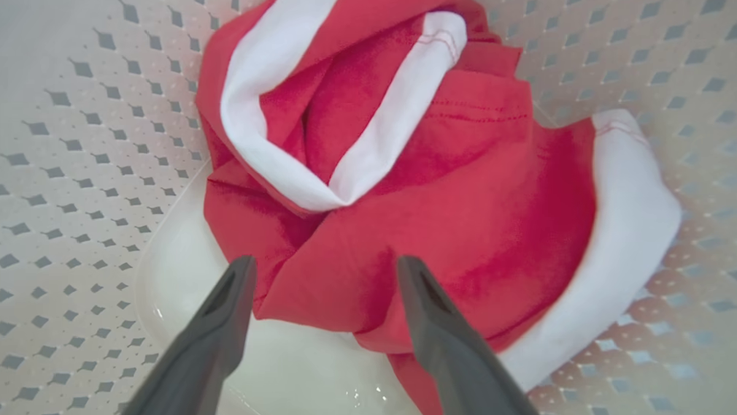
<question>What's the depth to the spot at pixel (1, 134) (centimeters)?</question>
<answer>12.0 centimeters</answer>
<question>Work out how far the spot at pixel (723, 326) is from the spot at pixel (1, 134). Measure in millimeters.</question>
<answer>264 millimeters</answer>
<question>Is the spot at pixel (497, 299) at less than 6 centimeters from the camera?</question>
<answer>no</answer>
